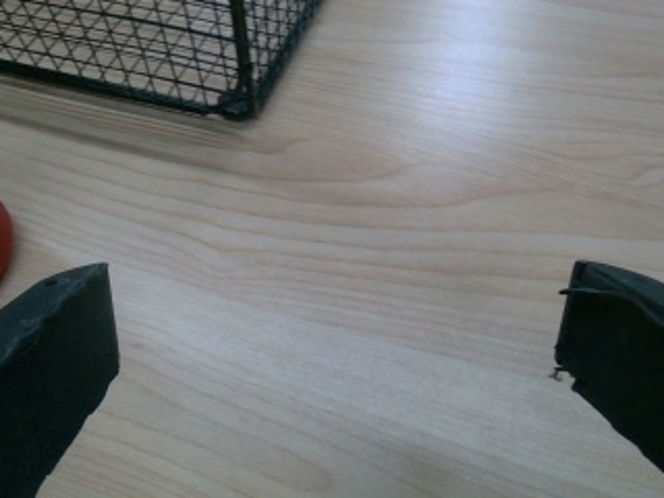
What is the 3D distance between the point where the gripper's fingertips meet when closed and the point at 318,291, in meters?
0.052

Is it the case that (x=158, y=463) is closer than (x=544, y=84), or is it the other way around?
(x=158, y=463)

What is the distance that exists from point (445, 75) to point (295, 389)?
0.178 meters

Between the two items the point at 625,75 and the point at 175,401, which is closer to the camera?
the point at 175,401

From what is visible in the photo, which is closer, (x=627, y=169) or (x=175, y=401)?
(x=175, y=401)

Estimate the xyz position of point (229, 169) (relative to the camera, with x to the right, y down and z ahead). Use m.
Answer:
(-0.045, -0.035, 0.195)

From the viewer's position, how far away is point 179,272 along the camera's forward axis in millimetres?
166

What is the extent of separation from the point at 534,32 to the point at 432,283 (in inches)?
7.12

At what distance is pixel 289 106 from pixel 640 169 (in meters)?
0.158

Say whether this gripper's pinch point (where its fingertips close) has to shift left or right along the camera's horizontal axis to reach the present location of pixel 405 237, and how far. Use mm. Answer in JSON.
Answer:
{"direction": "right", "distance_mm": 28}

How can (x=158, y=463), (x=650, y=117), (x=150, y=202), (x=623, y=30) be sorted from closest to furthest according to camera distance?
1. (x=158, y=463)
2. (x=150, y=202)
3. (x=650, y=117)
4. (x=623, y=30)

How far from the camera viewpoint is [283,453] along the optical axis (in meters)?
0.134

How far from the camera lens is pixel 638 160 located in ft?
0.680

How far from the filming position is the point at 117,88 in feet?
0.711

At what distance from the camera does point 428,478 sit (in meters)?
0.133

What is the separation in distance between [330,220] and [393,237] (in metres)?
0.025

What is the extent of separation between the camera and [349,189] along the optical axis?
19.2 cm

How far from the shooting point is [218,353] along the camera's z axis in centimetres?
15.0

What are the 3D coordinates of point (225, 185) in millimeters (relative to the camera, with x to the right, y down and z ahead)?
(-46, -27, 190)

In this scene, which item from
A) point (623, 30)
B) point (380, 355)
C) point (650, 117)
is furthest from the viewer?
point (623, 30)

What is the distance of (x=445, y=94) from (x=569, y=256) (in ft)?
0.330

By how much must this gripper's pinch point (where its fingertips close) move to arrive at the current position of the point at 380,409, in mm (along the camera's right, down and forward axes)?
(15, 44, 30)

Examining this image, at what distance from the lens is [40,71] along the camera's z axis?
22.3 cm

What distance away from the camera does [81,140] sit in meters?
0.203

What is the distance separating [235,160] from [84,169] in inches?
2.68

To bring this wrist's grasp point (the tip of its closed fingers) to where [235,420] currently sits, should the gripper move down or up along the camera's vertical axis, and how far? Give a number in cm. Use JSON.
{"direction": "down", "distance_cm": 4.7}

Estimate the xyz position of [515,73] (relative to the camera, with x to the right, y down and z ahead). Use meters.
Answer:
(0.094, -0.091, 0.240)
